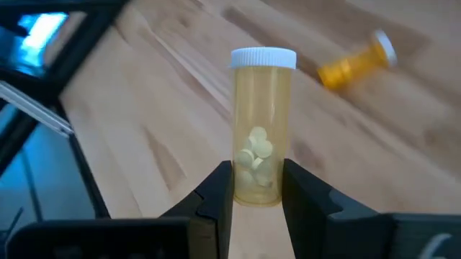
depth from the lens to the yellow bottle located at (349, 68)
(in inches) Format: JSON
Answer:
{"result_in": 8.8}
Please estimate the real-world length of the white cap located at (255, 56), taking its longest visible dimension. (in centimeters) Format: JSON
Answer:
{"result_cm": 2.5}
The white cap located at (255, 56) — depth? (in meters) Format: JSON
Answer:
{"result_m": 0.086}
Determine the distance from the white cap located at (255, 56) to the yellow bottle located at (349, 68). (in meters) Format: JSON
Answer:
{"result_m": 0.175}
